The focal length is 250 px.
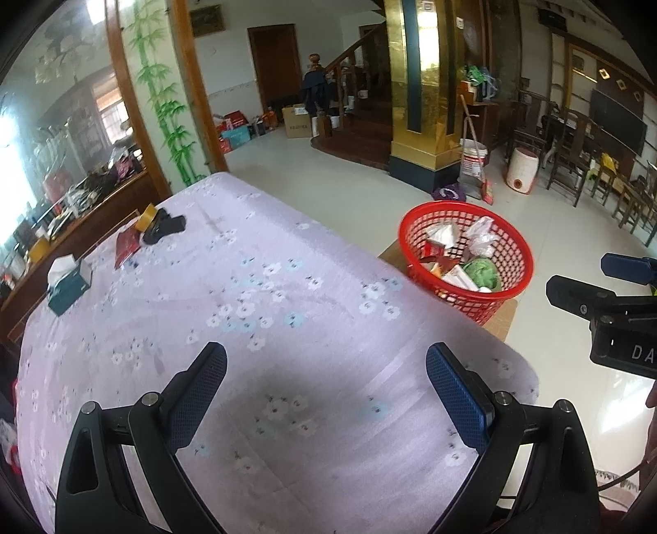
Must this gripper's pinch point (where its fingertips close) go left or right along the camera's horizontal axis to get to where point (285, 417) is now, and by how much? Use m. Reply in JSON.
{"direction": "left", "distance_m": 0.041}

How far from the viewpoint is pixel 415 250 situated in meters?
0.41

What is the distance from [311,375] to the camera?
245 millimetres

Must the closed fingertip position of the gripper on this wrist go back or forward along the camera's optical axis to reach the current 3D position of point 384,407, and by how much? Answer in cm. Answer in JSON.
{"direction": "forward", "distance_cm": 7.9}

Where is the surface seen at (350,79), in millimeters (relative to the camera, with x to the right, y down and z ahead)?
(298, -2489, 2531)

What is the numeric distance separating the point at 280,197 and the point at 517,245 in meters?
2.00

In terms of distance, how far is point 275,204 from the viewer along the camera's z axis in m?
0.49

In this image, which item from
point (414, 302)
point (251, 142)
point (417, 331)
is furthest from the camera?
point (251, 142)

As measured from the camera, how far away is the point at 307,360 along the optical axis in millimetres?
258

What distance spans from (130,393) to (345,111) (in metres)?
3.45

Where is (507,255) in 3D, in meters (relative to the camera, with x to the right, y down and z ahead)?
(0.293, -0.028, 0.334)

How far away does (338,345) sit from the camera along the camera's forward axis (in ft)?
0.87

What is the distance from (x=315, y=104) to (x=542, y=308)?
2.93 m

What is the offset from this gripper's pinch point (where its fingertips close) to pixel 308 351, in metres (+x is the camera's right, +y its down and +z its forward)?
(-0.020, 0.051, 0.135)

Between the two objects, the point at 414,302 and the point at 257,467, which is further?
the point at 414,302

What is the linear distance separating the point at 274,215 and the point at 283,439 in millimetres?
371

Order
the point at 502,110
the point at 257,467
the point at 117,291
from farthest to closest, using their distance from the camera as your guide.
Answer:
the point at 502,110, the point at 117,291, the point at 257,467

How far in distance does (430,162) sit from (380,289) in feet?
5.94

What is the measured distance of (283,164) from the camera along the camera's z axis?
2.63 m

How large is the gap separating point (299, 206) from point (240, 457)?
6.226ft

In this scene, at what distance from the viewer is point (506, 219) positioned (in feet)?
5.13

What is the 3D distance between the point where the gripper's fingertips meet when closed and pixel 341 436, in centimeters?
13.4

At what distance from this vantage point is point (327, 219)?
176.1 centimetres

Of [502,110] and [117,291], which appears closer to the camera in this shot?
[117,291]

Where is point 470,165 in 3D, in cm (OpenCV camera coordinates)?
(126.1, -94.4, 181.6)

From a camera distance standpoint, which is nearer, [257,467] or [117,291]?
[257,467]

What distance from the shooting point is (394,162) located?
1.98m
